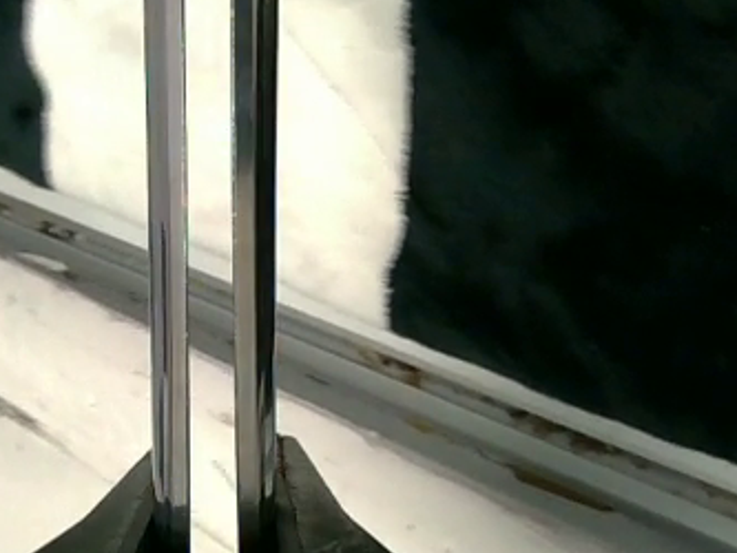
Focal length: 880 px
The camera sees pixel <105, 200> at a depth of 31.9cm.
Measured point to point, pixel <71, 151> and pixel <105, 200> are 2.2cm apart.
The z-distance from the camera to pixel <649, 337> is 20.6cm.
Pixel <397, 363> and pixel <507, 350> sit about 4.6cm from each other.
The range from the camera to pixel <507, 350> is 23.2cm.
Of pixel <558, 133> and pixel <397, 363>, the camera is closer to pixel <558, 133>.
